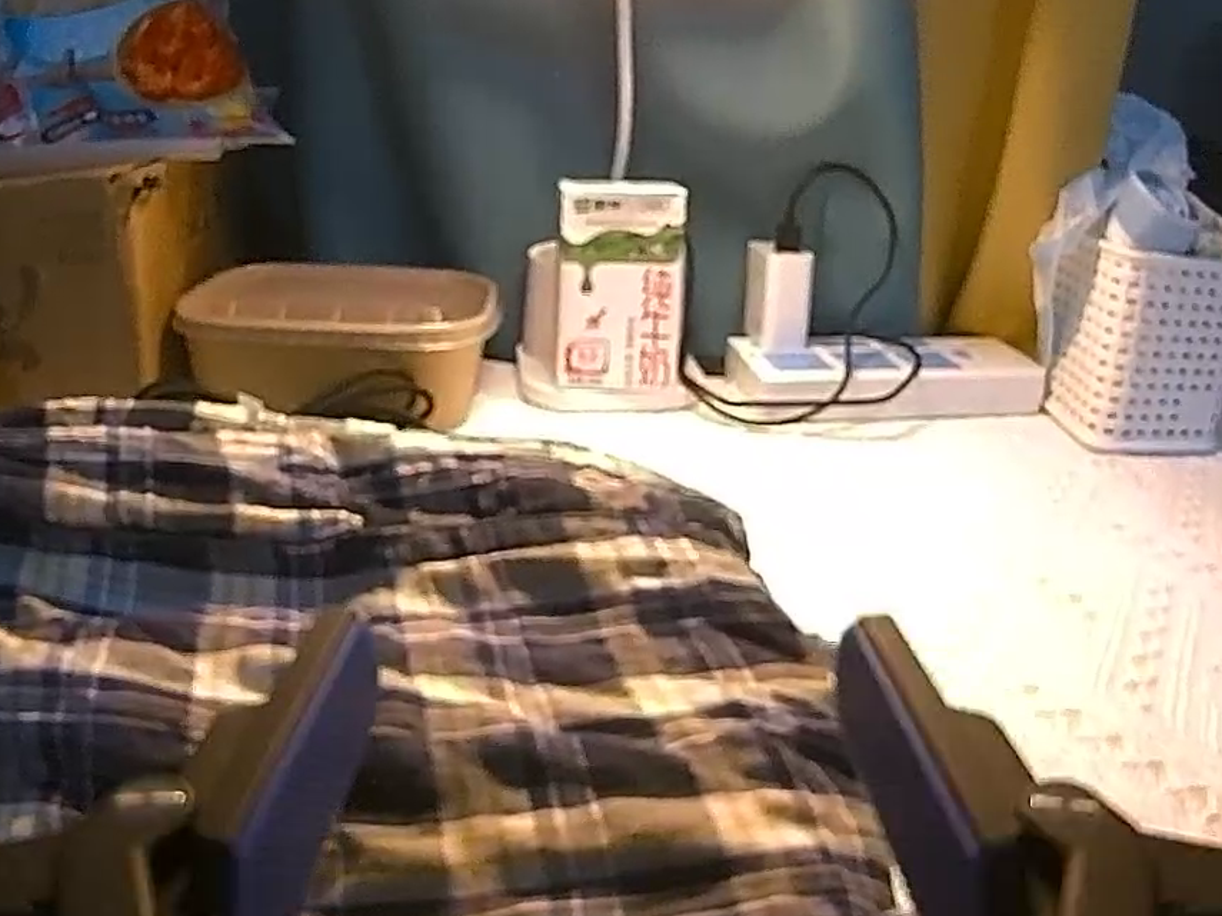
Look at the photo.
If the camera pans right, will the power strip drift toward the middle of the frame?
[A] no
[B] yes
[B] yes
Sorting detections by x ascending, would the power strip come before or after an object sitting exactly at the image centre?
[A] before
[B] after
[B] after
